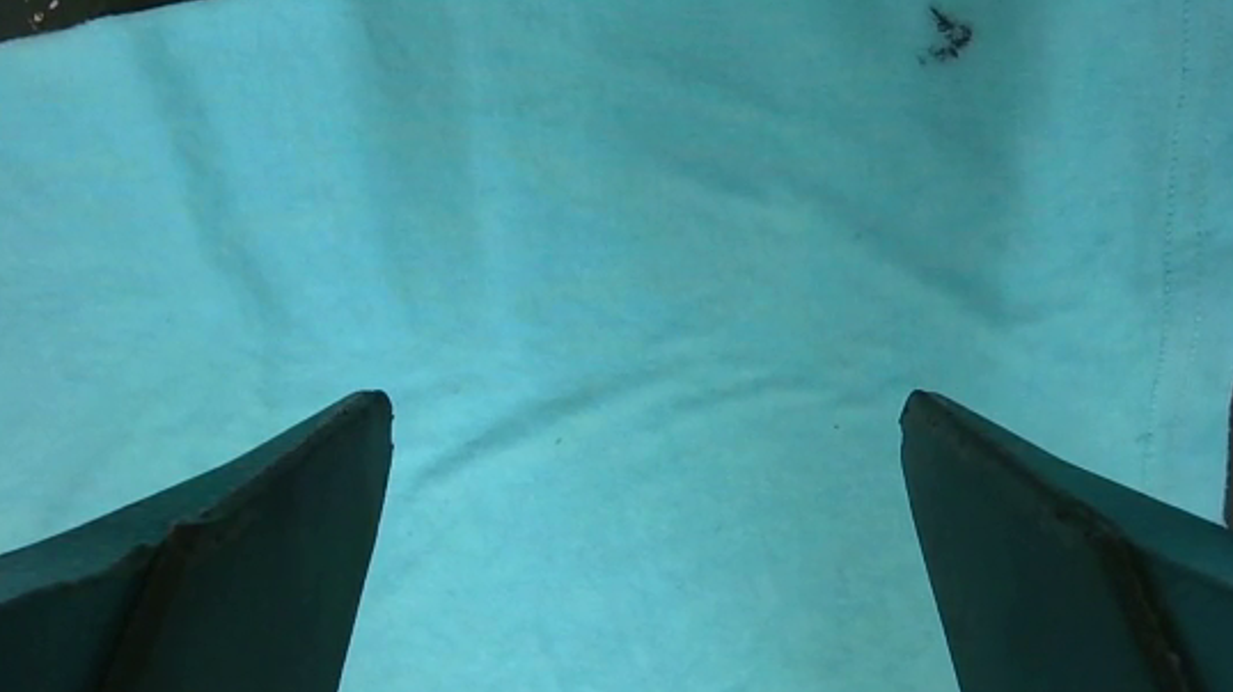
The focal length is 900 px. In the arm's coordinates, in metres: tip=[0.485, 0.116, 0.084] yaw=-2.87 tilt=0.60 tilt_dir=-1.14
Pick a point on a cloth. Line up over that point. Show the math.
Cloth: at (652, 184)
Spot straight below the gripper: (676, 298)
Gap right in the picture ~ -0.005 m
Gap up in the picture ~ 0.027 m
Picture right, in the arm's axes = (cos(yaw), sin(yaw)) = (cos(-2.87), sin(-2.87)) = (-0.963, -0.268)
Picture up, in the arm's axes = (-sin(yaw), cos(yaw)) = (0.268, -0.963)
Move = gap right * picture right + gap up * picture up = -0.005 * (-0.963, -0.268) + 0.027 * (0.268, -0.963) = (0.012, -0.025) m
Target = tip + move = (0.485, 0.116) + (0.012, -0.025) = (0.497, 0.091) m
Length of the move = sqrt(0.012**2 + (-0.025)**2) = 0.028 m
Lined up to begin with (within 0.02 m)? 0.028 >= 0.02, so no
